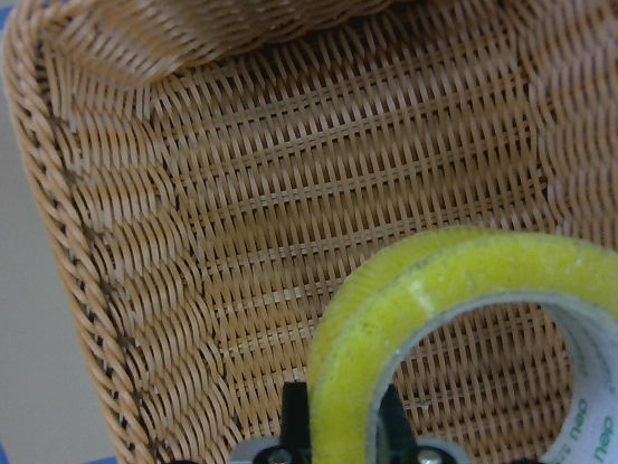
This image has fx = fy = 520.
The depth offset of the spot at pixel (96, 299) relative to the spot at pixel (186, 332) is -4 cm.
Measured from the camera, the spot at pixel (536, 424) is 28 cm away.
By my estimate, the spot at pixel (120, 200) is 24 cm from the camera.
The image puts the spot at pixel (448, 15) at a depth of 25 cm.
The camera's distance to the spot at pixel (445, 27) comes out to 25 cm.
